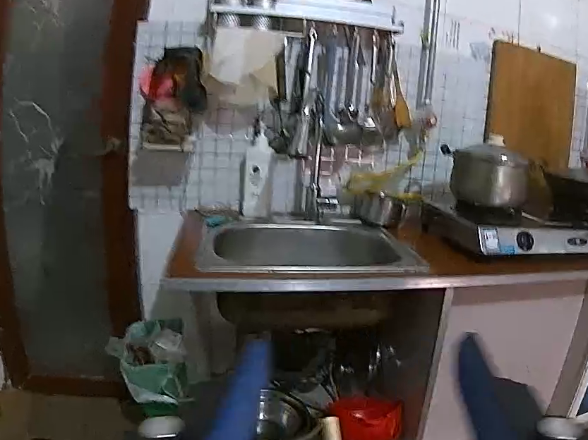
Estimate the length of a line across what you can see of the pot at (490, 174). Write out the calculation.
True span ≈ 21.8 cm
Edges: (452, 168), (528, 174)
Span in the image = √((528 − 452)² + (174 − 168)²) = 76 px
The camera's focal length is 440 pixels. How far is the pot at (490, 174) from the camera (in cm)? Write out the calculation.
Distance from the camera = focal length × true span / span in the image = 440 × 21.8 / 76 = 126.2 cm
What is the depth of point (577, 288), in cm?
118.9
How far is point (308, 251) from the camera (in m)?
1.053
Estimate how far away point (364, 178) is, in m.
1.382
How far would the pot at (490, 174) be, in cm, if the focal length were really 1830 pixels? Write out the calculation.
Distance from the camera = focal length × true span / span in the image = 1830 × 21.8 / 76 = 524.9 cm
